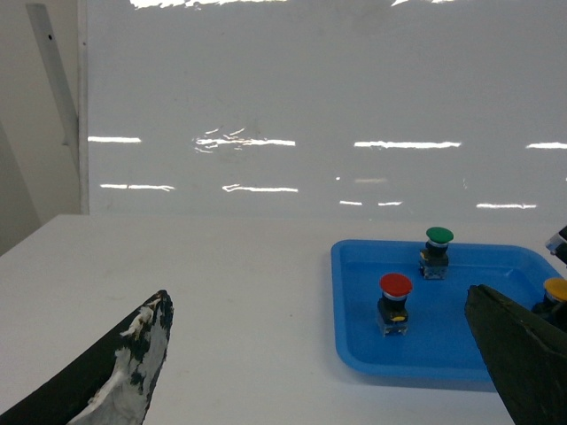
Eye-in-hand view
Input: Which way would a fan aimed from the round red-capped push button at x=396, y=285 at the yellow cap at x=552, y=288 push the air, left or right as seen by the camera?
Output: right
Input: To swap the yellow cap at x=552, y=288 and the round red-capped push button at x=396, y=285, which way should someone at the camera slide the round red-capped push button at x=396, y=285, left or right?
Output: right
